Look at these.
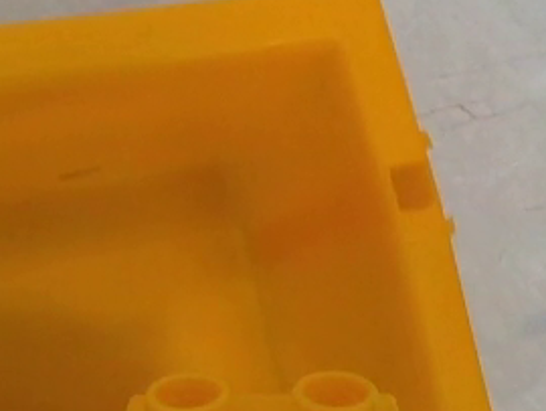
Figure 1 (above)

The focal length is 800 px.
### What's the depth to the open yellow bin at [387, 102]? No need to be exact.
It's about 5 in away.

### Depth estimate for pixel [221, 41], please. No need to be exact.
I'd say 5 in.

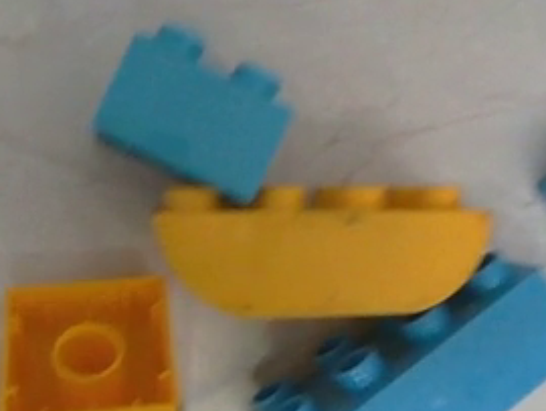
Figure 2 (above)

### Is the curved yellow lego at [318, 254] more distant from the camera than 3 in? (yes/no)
yes

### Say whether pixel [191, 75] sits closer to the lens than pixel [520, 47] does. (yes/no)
yes

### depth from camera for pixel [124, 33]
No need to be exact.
Roughly 7 in.

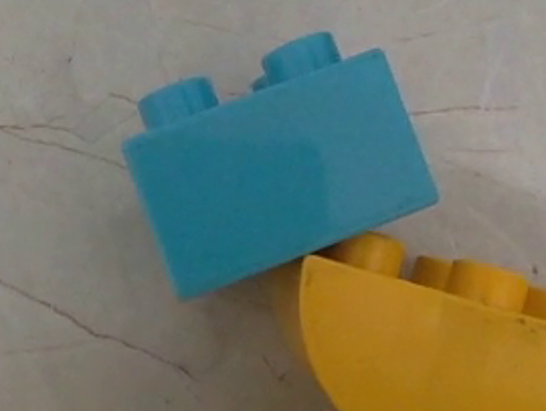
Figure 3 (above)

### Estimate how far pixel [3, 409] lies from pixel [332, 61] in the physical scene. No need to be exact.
About 3 in apart.

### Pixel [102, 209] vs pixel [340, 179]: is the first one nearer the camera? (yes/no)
no

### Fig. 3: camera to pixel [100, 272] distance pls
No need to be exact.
It's roughly 5 in from the lens.

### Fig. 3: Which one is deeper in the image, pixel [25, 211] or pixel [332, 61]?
Pixel [25, 211], I'd say.

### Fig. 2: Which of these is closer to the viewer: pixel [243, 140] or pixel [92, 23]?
Pixel [243, 140].

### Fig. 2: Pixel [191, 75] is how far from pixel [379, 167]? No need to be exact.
Around 2 in, point to point.

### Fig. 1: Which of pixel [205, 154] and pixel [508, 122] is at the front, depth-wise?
It looks like pixel [205, 154] is nearer.

